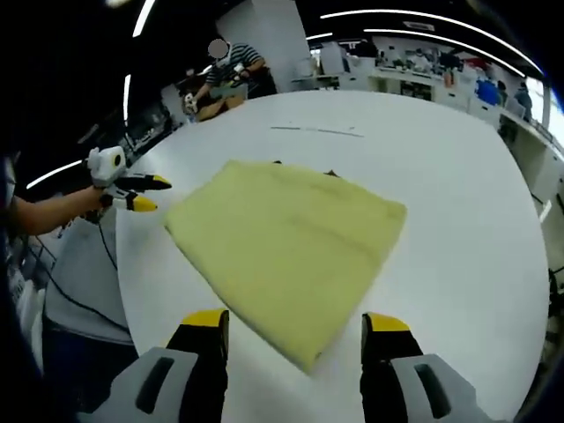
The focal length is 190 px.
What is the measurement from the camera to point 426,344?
0.100m

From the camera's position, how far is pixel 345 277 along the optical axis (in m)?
0.162

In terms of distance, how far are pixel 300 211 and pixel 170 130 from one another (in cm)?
507.1

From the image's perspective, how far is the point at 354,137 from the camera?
1.125 feet

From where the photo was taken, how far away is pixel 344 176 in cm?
26.0

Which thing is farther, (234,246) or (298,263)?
(234,246)

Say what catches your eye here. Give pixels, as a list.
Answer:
- person [225,65]

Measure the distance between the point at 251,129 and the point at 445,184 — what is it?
56.9 centimetres

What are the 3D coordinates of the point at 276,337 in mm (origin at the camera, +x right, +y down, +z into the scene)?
(-13, 98, 143)

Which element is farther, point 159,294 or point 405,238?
point 159,294

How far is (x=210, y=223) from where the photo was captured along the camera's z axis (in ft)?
0.862

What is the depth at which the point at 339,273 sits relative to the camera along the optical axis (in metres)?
0.165

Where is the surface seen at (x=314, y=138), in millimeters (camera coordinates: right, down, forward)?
(50, -191, 379)

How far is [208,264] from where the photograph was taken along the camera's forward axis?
213mm

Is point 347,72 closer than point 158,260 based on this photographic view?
No

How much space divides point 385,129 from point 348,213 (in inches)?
11.34

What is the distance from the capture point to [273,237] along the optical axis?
0.213 m

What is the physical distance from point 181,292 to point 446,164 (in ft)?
1.450
